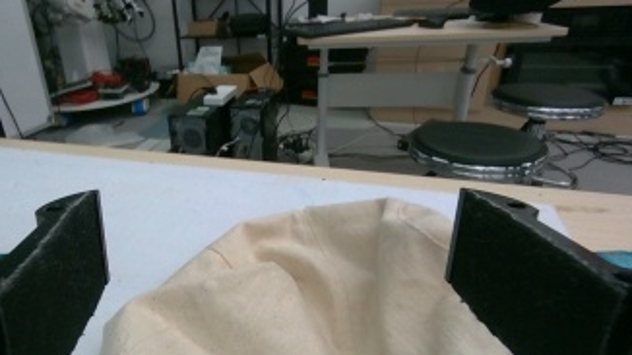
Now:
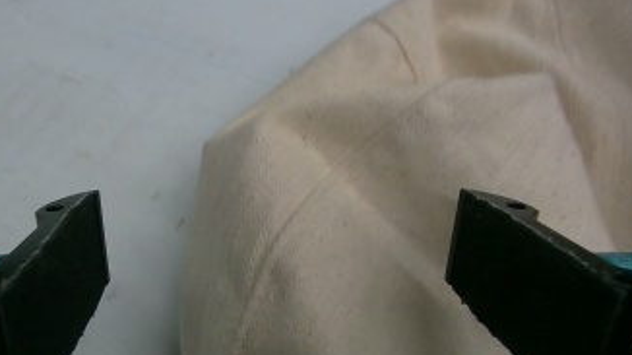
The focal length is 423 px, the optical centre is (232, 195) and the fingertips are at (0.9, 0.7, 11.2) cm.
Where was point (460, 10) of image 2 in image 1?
[263, 236]
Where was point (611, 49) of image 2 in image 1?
[339, 246]
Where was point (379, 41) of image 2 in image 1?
[211, 258]
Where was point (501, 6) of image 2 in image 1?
[284, 231]
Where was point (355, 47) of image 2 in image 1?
[198, 263]
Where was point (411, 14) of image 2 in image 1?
[230, 241]
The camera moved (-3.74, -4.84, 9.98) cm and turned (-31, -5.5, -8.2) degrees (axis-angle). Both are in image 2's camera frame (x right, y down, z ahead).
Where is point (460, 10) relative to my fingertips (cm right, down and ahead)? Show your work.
Same point in image 1: (263, 236)
Lens distortion: small
With the camera's turn undone = (263, 236) rotated by (31, 5.5, 8.2) degrees = (321, 1)
Shift in x = 321 − 460 = -139 px
Pixels from centre = 321 − 232 = 89 px
Depth = (focal length × move right − pixels from centre × move ahead) ÷ shift = (423 × (-3.74) − 89 × 9.98) ÷ (-139) = (-1582.02 − 888.22) ÷ (-139) = -2470.24 ÷ (-139) = 17.8 cm
Right of the camera ≈ 9.7 cm
Down from the camera ≈ -7.9 cm
Offset = (right, down, depth) − fingertips = (9.7, -7.9, 17.8) − (0.9, 0.7, 11.2) = (8.8, -8.6, 6.6) cm
Would closing now pinch that exact spot? no
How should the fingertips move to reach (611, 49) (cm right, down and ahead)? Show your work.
Same point in image 1: (339, 246)
Lens distortion: small
With the camera's turn undone = (339, 246) rotated by (31, 5.5, 8.2) degrees = (403, 25)
Shift in x = 403 − 611 = -208 px
Pixels from centre = 403 − 232 = 171 px
Depth = (focal length × move right − pixels from centre × move ahead) ÷ shift = (423 × (-3.74) − 171 × 9.98) ÷ (-208) = (-1582.02 − 1706.58) ÷ (-208) = -3288.6 ÷ (-208) = 15.8 cm
Right of the camera ≈ 14.3 cm
Down from the camera ≈ -5.5 cm
Offset = (right, down, depth) − fingertips = (14.3, -5.5, 15.8) − (0.9, 0.7, 11.2) = (13.4, -6.2, 4.6) cm
Would closing now pinch that exact spot? no
